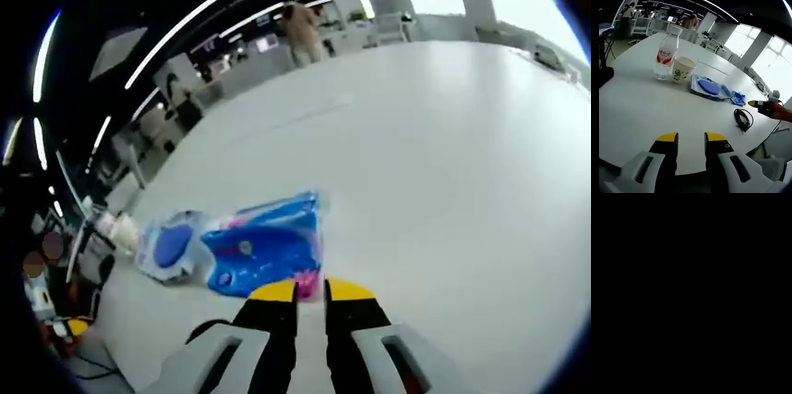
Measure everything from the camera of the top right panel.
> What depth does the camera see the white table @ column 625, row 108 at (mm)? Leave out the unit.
149
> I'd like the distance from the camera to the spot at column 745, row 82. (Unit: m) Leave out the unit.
0.889
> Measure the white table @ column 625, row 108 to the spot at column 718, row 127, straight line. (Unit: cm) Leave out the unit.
27.1
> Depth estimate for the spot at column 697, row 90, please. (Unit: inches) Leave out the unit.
12.0
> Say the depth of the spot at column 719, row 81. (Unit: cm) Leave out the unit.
47.4
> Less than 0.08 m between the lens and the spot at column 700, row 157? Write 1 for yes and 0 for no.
0
